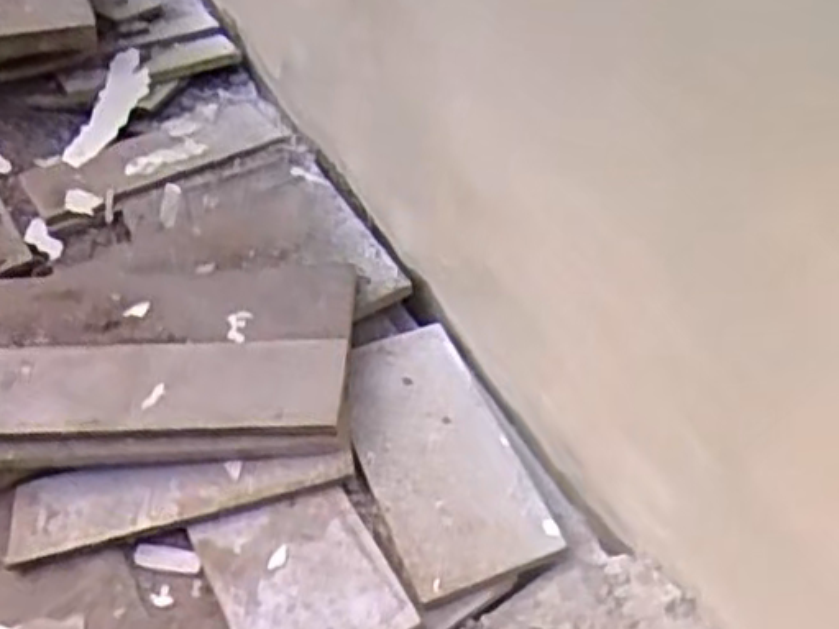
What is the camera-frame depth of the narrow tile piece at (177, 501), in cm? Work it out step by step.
Opposite edges: (7, 539), (351, 453)
Actual size across the line of sight ≈ 20.2 cm
Size in pixels = √((351 − 7)² + (539 − 453)²) = 355 px
Focal length ≈ 1070 px
Depth = focal length × actual size ÷ size in pixels = 1070 × 20.2 ÷ 355 = 60.9 cm
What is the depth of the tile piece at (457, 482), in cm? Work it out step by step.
Opposite edges: (397, 334), (492, 579)
Actual size across the line of sight ≈ 15.6 cm
Size in pixels = √((492 − 397)² + (579 − 334)²) = 263 px
Depth = focal length × actual size ÷ size in pixels = 1070 × 15.6 ÷ 263 = 63.5 cm
